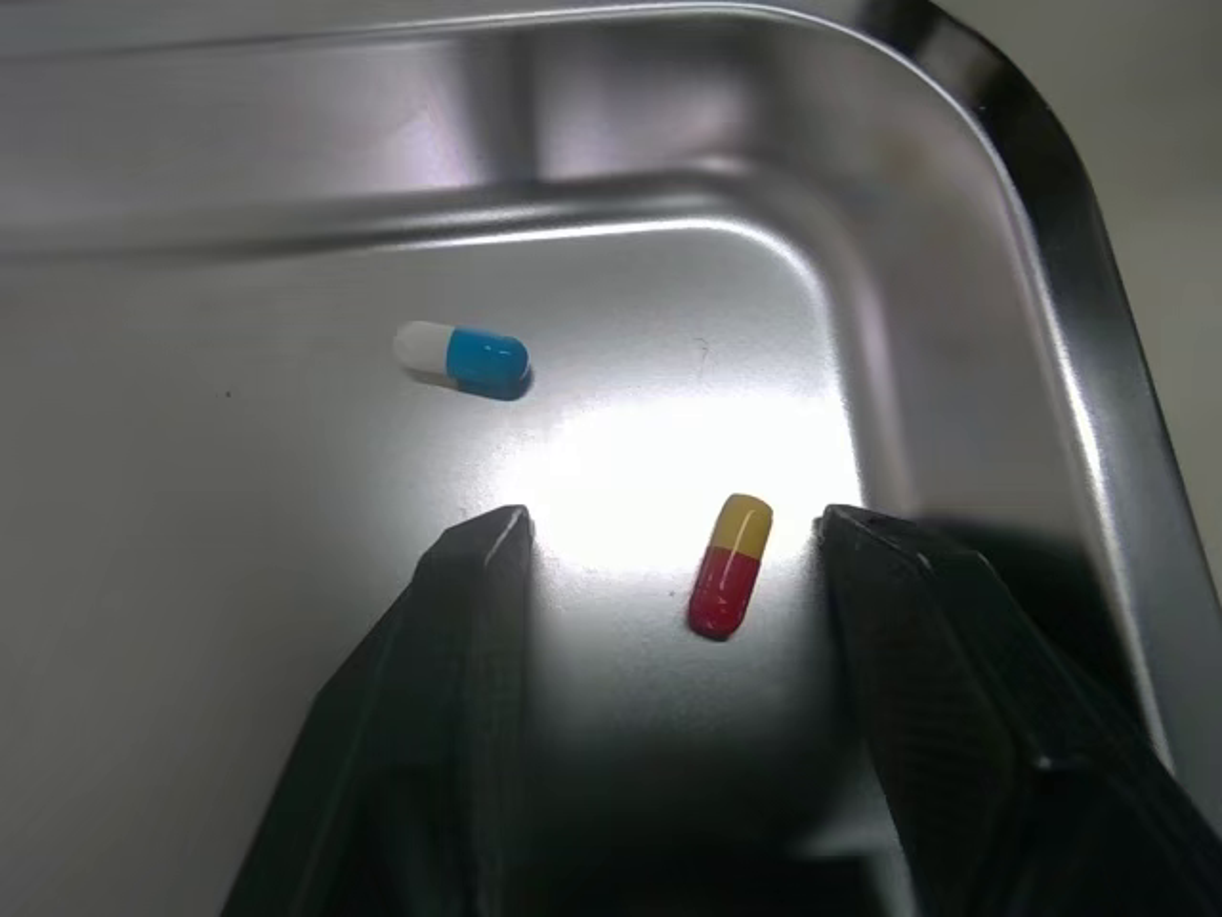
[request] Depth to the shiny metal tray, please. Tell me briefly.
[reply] Roughly 8.7 cm.
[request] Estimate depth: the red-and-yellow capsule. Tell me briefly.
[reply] 10.0 cm.
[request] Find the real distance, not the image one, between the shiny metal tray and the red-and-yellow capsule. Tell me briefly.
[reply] I'd say 4.8 cm.
